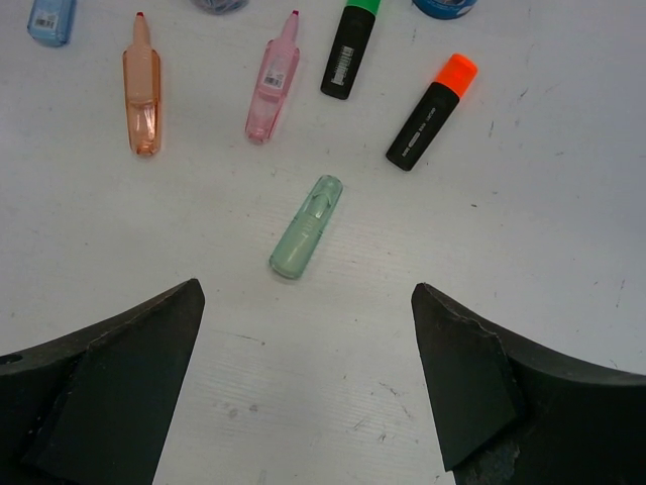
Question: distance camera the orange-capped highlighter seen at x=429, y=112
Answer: Depth: 314 millimeters.

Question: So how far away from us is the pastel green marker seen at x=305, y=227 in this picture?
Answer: The pastel green marker seen at x=305, y=227 sits about 298 millimeters away.

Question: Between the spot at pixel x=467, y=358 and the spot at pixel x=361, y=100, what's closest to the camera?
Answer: That would be the spot at pixel x=467, y=358.

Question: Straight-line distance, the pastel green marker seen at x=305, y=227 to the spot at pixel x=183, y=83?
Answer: The distance is about 155 millimeters.

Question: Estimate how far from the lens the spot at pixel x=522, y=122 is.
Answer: Somewhere near 335 millimeters.

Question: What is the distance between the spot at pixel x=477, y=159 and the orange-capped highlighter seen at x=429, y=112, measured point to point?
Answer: It comes to 58 millimeters.

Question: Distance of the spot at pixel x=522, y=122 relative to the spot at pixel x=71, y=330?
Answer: Estimated: 397 millimeters.

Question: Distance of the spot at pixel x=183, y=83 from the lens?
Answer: Maybe 316 millimeters.

